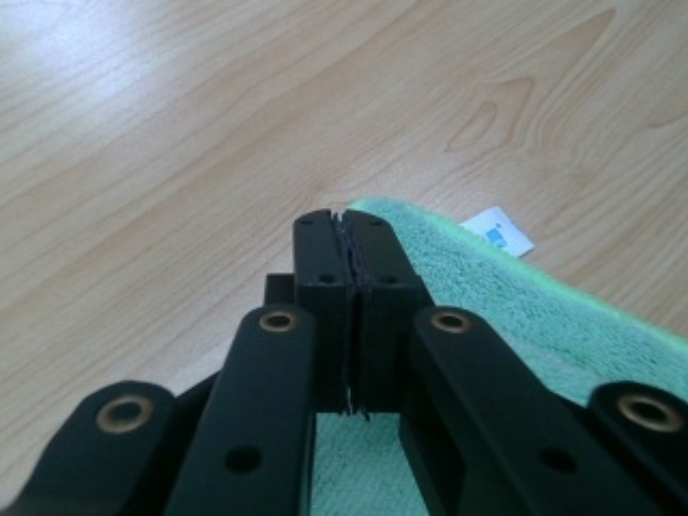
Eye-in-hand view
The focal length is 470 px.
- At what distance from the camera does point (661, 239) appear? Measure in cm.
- It's about 18.0 cm away.
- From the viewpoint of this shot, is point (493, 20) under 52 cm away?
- Yes.
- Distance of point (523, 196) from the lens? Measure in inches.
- It's roughly 7.2 in from the lens.
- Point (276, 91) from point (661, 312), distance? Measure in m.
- It comes to 0.165 m.
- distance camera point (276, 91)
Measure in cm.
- Maybe 19.3 cm.
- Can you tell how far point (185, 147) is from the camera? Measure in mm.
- 176 mm.
